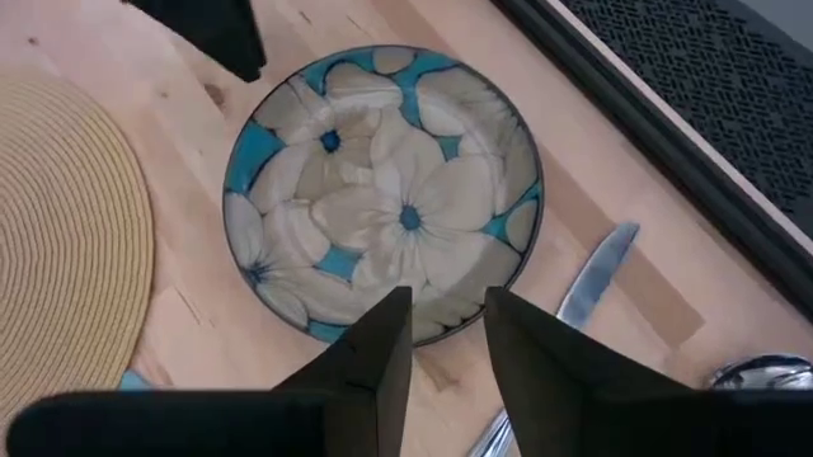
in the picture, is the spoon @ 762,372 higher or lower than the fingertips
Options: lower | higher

lower

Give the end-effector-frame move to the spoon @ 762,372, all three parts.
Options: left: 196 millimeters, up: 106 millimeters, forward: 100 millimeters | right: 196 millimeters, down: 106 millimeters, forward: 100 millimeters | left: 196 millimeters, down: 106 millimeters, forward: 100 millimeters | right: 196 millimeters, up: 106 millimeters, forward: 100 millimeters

right: 196 millimeters, down: 106 millimeters, forward: 100 millimeters

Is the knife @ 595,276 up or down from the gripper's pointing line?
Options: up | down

down

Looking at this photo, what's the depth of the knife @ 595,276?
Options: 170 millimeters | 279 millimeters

279 millimeters

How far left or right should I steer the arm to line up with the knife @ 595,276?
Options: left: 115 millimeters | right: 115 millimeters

right: 115 millimeters

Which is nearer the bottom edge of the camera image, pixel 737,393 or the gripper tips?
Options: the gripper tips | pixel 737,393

pixel 737,393

